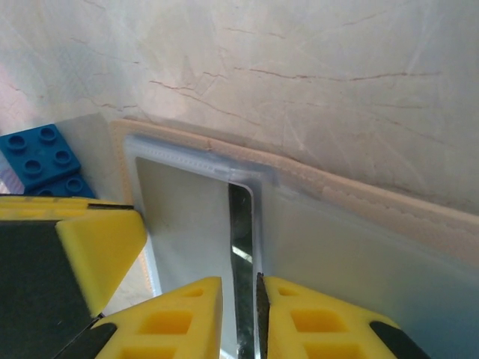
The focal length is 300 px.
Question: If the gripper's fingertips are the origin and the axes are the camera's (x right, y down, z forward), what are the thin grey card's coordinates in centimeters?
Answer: (-1.8, -1.7, 1.6)

